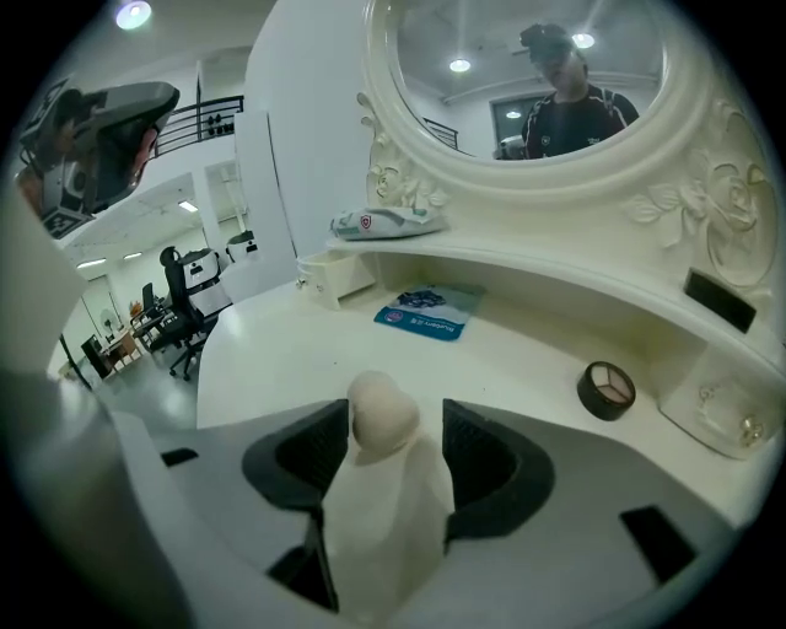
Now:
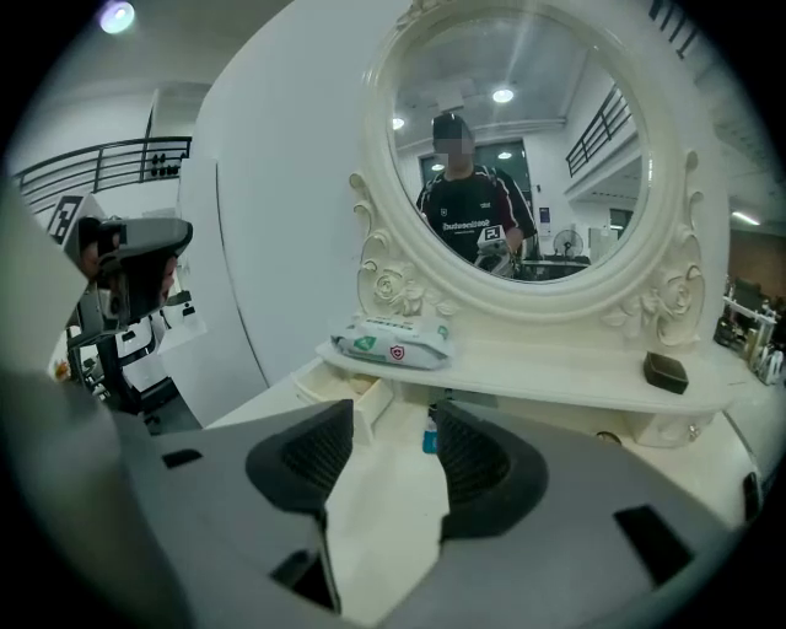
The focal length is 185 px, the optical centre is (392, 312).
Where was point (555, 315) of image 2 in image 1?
[550, 191]
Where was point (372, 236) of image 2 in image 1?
[375, 141]
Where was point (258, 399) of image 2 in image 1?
[279, 289]
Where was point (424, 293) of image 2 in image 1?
[417, 185]
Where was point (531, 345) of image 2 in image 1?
[525, 236]
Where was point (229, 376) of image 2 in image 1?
hidden
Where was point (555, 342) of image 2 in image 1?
[556, 232]
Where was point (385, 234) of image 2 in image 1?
[383, 136]
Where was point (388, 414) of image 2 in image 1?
[366, 296]
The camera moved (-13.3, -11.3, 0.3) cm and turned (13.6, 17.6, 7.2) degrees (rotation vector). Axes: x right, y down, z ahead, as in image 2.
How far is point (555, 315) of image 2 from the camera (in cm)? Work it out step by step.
Match in image 1: (550, 191)
Lens distortion: too large to triangulate
Estimated depth ≈ 21.8 cm
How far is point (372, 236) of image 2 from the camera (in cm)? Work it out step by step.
Match in image 1: (375, 141)
Lens distortion: too large to triangulate
Estimated depth ≈ 33.0 cm
